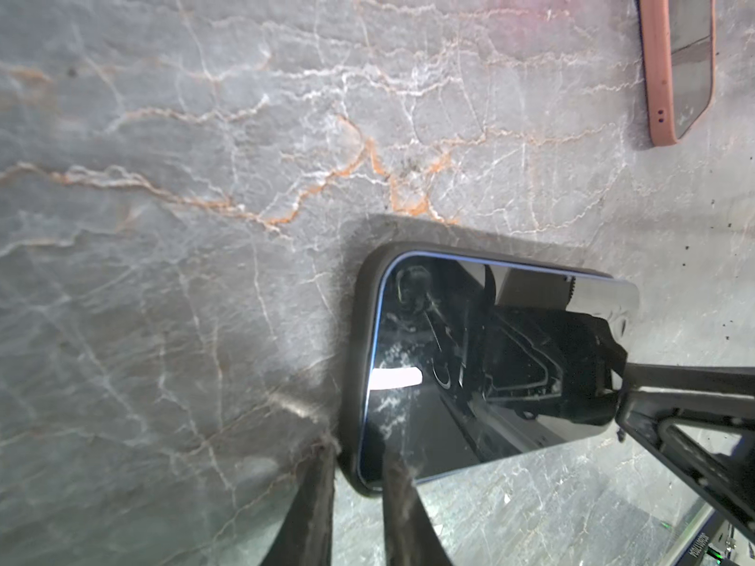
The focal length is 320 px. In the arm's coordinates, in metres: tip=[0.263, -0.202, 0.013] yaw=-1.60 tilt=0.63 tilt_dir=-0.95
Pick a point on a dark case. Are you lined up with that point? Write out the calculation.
Dark case: pixel (355, 367)
Spot straight below the gripper: (350, 462)
Offset right in the picture ≈ 0.003 m
Offset up in the picture ≈ 0.026 m
Picture right, in the arm's axes = (cos(yaw), sin(yaw)) = (cos(-1.60), sin(-1.60)) = (-0.029, -1.000)
Picture up, in the arm's axes = (-sin(yaw), cos(yaw)) = (1.000, -0.029)
Move = offset right × picture right + offset up × picture up = 0.003 × (-0.029, -1.000) + 0.026 × (1.000, -0.029) = (0.026, -0.004) m
New position = tip + move = (0.263, -0.202) + (0.026, -0.004) = (0.289, -0.206) m
Distance to move = √(0.026² + (-0.004)²) = 0.026 m
Lined up (within 0.02 m)? 0.026 ≥ 0.02, so no
